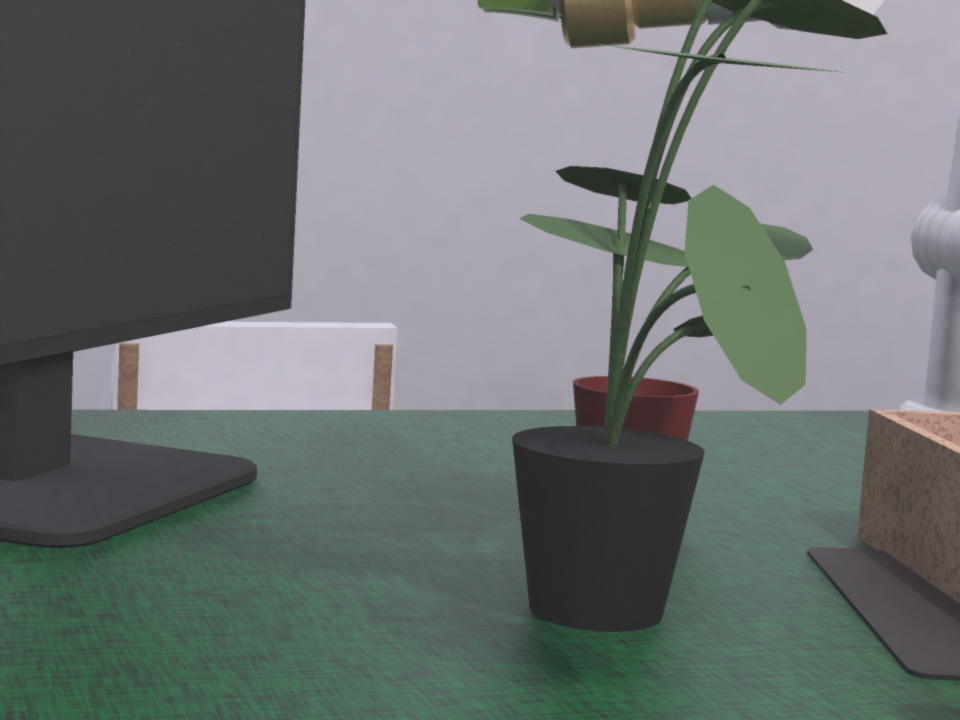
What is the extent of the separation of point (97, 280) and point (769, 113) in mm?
3160

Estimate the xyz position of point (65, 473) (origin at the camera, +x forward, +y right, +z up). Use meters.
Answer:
(1.007, -0.238, -0.065)

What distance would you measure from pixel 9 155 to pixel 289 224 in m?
0.346

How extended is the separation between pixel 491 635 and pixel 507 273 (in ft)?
10.008

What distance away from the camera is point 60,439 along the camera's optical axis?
40.06 inches

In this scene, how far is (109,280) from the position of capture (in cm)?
103.1

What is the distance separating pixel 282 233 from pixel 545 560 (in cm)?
50.7

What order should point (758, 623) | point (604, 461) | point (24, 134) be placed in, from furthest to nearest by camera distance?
point (24, 134) → point (758, 623) → point (604, 461)

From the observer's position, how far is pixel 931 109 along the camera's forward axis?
13.712 feet

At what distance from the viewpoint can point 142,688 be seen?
0.684 meters

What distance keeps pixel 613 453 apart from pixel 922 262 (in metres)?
0.579

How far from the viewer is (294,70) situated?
123.3 cm

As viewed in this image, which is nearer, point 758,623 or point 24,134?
point 758,623

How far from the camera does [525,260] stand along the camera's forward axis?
12.557ft

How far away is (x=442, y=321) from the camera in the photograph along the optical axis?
3774 millimetres

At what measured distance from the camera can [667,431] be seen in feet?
3.303

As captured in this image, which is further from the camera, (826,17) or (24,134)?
(24,134)

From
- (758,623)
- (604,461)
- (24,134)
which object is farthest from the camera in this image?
(24,134)

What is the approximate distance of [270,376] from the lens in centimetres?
255.6

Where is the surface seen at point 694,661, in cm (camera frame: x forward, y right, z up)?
(76.2, 9.3, -13.1)

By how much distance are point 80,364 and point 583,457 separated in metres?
2.831

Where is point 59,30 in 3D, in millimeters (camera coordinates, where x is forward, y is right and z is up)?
(956, -229, 179)
